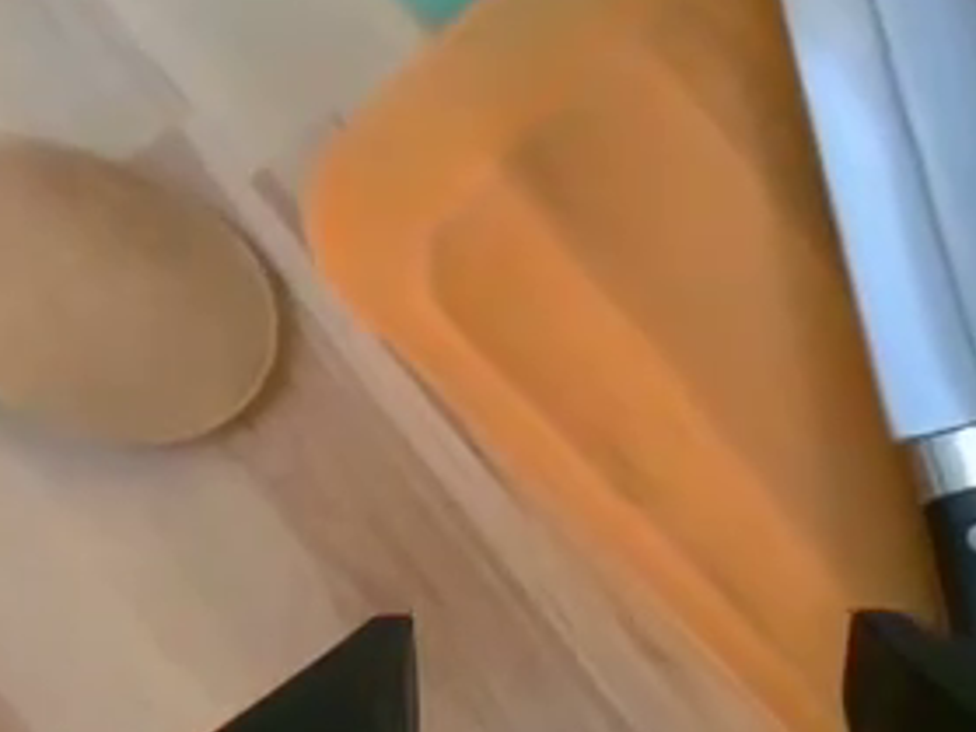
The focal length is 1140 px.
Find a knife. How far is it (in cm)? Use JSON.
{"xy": [883, 208], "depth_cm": 24.8}
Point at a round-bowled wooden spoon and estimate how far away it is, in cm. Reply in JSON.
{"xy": [57, 271], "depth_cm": 25.7}
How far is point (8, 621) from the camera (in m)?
0.265
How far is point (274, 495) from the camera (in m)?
0.263
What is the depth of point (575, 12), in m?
0.229
